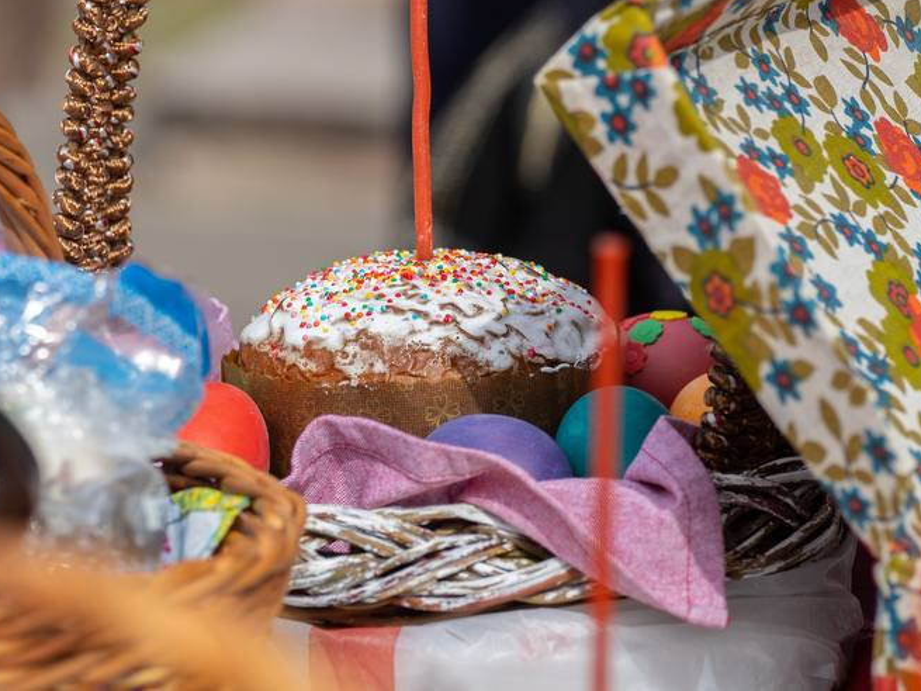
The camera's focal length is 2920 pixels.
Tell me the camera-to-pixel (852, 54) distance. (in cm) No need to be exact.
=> 102 cm.
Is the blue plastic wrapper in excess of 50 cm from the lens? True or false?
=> true
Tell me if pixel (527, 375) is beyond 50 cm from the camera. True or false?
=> true
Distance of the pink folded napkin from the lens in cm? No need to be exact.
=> 101 cm or so.
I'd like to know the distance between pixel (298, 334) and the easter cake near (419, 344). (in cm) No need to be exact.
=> Roughly 5 cm.
